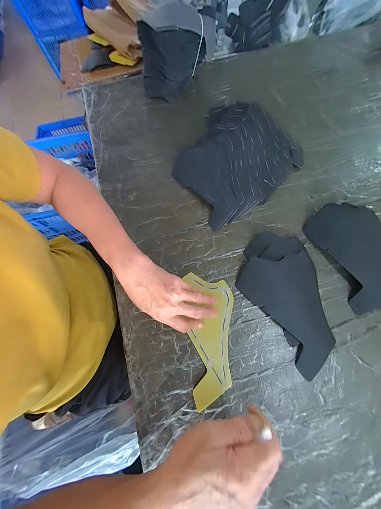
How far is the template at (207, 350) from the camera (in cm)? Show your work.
Edges: (191, 272), (203, 410)
Physical size ≈ 23.2 cm
Size in pixels = sqrt((203 - 191)^2 + (410 - 272)^2) = 139 px
Focal length ≈ 170 px
Distance from the camera = focal length * physical size / size in pixels = 170 * 23.2 / 139 = 28.4 cm
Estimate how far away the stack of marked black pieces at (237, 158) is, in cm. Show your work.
Edges: (210, 227), (296, 143)
Physical size ≈ 27.7 cm
Size in pixels = sqrt((296 - 210)^2 + (227 - 143)^2) = 120 px
Distance from the camera = focal length * physical size / size in pixels = 170 * 27.7 / 120 = 39.2 cm
